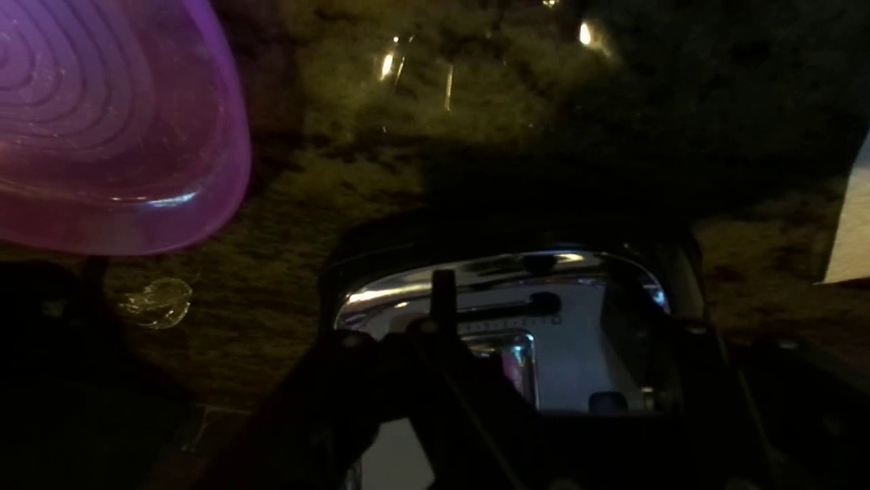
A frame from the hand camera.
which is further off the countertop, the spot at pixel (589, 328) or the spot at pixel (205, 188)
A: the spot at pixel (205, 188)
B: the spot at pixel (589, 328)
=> B
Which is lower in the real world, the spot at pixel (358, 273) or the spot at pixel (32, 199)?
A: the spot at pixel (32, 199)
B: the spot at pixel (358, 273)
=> A
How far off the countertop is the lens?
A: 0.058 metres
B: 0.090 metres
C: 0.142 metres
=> C
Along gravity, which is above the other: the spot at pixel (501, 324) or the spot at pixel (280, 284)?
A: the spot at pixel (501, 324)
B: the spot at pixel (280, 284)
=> A
